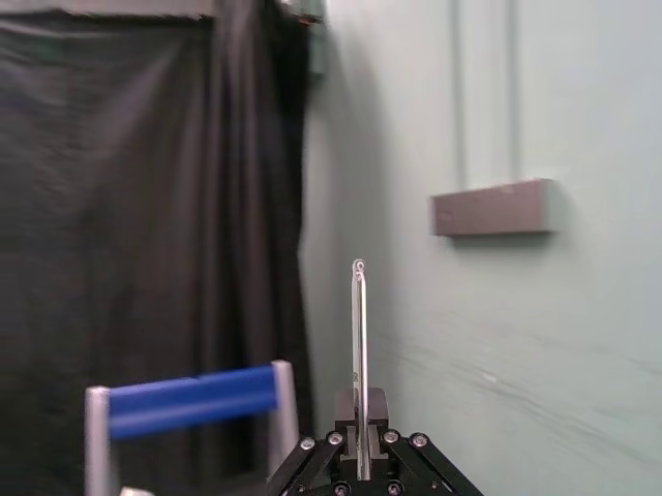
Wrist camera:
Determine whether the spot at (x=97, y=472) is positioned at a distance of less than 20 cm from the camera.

No

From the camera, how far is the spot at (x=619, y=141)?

Around 56.9 cm

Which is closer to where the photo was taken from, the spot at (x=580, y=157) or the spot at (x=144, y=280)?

The spot at (x=580, y=157)

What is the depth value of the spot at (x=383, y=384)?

Around 117.6 cm

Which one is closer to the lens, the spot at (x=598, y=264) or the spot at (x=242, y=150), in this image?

The spot at (x=598, y=264)

